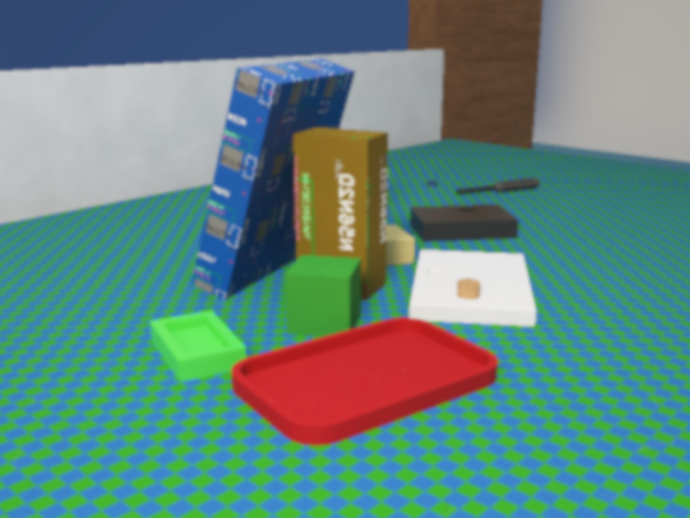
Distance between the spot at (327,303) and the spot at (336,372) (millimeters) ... 70 mm
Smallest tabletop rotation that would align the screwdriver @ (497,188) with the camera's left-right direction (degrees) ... 25 deg
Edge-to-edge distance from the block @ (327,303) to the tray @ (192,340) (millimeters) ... 46 mm
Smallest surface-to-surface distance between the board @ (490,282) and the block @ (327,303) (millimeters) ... 40 mm
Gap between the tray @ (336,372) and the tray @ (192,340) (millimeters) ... 9 mm
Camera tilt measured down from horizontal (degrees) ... 18 deg
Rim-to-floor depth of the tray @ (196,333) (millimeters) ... 8 mm
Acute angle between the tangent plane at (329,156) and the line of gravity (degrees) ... 0 deg
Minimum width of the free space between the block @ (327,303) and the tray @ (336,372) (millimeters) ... 9 mm
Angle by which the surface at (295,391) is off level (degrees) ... 0 deg
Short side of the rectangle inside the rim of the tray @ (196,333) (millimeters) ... 31 mm
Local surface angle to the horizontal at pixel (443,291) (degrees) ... 3 deg
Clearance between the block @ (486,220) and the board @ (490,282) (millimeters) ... 74 mm
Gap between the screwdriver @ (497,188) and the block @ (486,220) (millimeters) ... 124 mm
